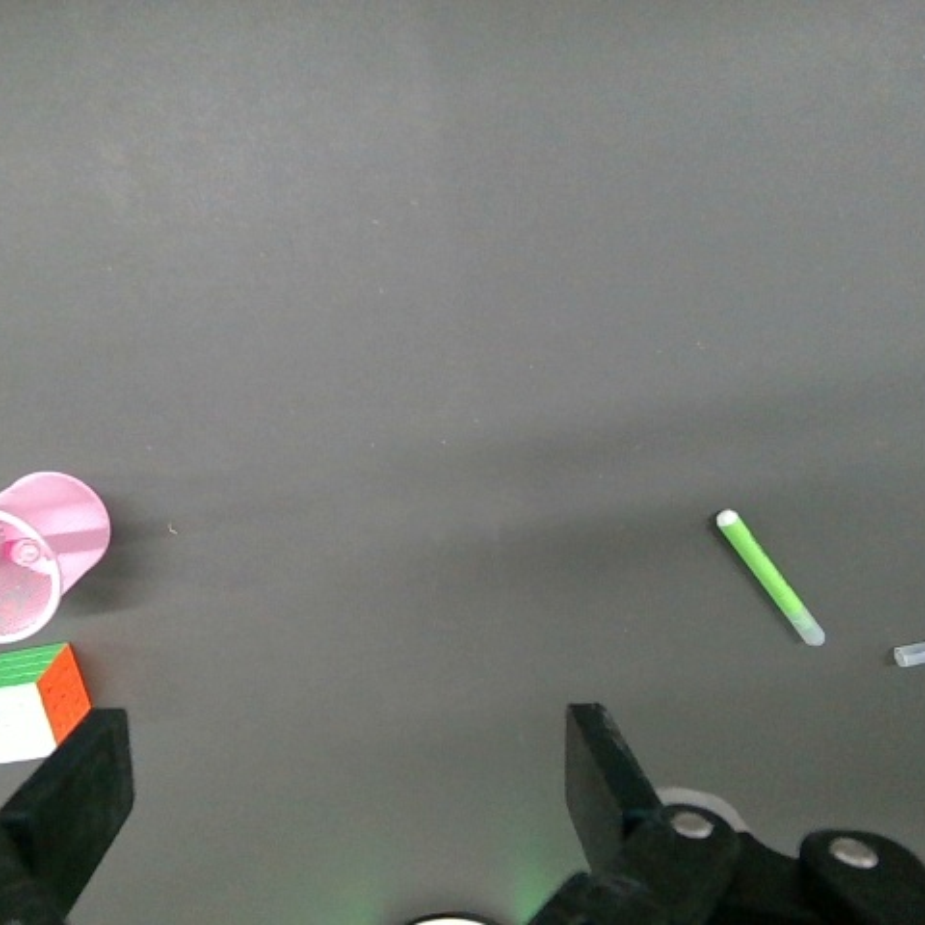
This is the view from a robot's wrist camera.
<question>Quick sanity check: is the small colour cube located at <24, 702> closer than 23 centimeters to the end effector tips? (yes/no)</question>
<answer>No.</answer>
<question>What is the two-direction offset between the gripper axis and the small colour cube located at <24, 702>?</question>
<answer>Left by 25.0 centimeters, down by 13.0 centimeters.</answer>
